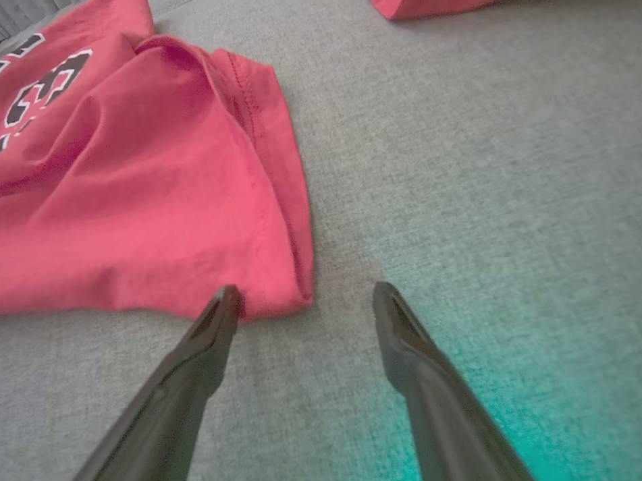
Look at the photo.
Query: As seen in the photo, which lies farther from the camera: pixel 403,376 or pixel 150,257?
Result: Pixel 150,257.
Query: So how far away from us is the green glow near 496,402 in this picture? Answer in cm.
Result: Around 8.0 centimeters.
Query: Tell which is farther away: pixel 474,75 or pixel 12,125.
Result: Pixel 12,125.
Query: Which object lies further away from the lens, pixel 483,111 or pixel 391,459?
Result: Pixel 483,111.
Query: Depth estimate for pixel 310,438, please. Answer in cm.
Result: Around 8.3 centimeters.
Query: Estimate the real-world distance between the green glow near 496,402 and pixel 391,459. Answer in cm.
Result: Around 2.9 centimeters.
